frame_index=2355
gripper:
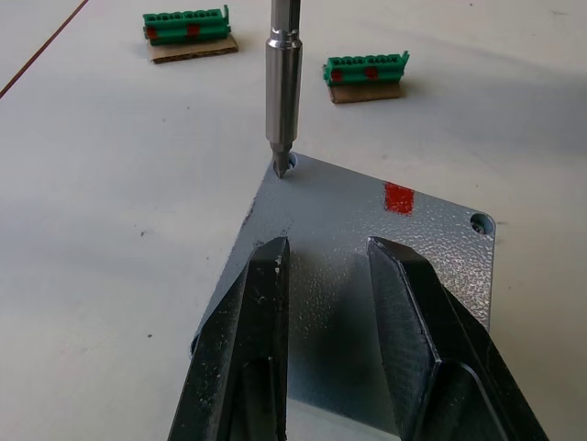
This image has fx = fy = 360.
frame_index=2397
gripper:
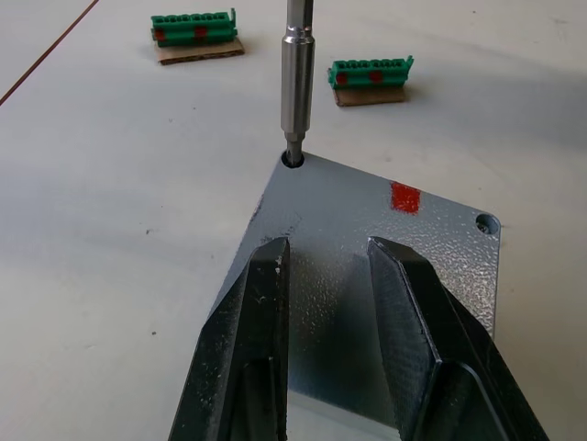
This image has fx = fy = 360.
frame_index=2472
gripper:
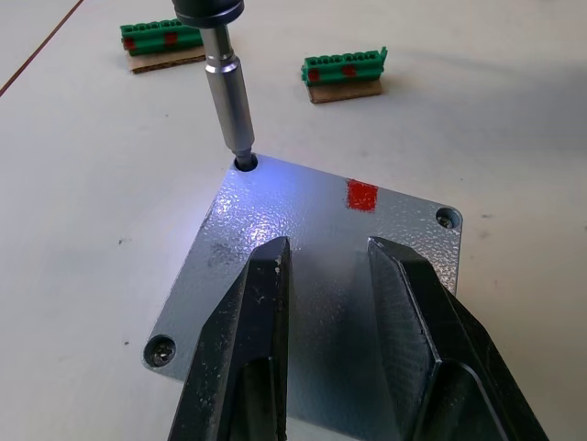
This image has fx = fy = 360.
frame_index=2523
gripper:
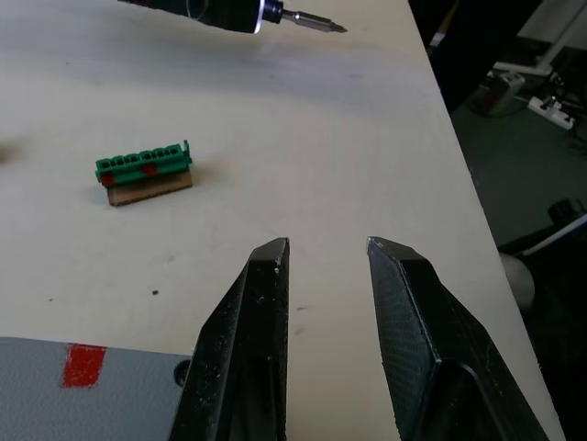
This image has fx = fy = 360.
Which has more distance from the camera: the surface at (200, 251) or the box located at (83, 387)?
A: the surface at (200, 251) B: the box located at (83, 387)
A

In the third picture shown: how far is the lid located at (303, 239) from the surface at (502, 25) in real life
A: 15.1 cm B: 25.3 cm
B

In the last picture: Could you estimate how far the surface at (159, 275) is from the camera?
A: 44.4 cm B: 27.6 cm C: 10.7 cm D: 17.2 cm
D

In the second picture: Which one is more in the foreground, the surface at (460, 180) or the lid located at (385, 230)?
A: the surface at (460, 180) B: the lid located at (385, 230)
B

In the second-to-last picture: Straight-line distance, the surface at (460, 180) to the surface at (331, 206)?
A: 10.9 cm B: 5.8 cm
A

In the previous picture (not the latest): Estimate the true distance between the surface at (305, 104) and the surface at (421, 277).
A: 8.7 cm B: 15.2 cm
B

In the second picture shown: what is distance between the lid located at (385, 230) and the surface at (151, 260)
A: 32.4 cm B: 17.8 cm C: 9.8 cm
C

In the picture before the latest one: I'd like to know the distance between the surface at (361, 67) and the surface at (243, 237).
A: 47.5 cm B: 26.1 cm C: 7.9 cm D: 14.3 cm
D

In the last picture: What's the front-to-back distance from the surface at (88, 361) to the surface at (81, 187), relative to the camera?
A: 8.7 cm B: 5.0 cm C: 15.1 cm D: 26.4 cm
A

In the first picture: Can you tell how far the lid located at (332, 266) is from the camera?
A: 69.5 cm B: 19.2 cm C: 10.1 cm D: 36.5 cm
C

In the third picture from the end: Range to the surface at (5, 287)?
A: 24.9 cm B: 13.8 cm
B

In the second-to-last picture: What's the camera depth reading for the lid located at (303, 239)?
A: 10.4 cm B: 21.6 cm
A

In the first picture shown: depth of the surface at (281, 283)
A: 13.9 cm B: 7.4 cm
B

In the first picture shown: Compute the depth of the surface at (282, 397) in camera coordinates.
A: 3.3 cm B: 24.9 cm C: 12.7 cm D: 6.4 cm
D

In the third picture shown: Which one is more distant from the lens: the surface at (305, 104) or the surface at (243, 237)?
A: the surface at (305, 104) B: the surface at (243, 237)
A

